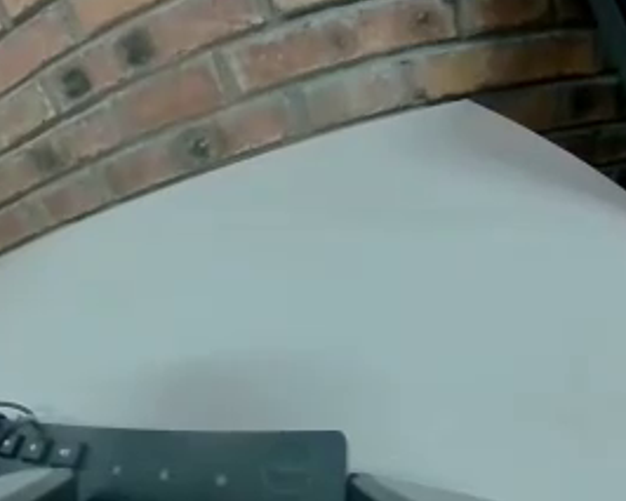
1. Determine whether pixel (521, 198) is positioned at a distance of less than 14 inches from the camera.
yes
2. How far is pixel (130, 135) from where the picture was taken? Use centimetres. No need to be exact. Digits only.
35
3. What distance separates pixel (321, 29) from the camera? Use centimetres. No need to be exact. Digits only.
33
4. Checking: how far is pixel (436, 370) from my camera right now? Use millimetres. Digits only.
131
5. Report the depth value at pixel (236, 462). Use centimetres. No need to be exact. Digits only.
9
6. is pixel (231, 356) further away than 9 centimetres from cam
yes
